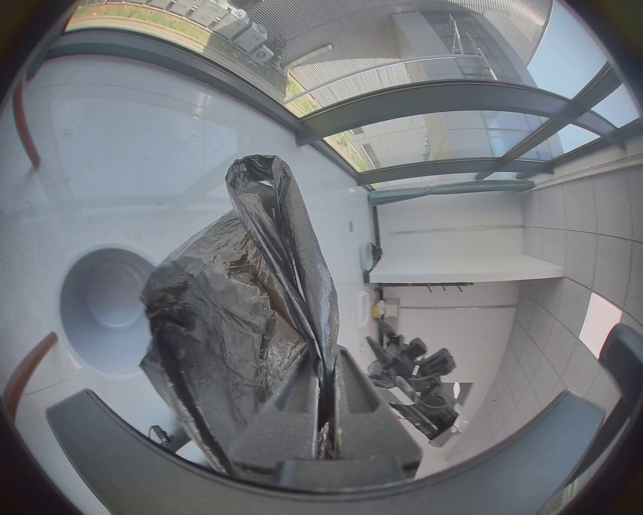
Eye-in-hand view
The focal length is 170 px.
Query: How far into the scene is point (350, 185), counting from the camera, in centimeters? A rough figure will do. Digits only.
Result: 202
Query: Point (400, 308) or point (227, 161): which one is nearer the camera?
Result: point (227, 161)
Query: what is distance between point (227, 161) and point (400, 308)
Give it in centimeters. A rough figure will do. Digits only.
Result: 354
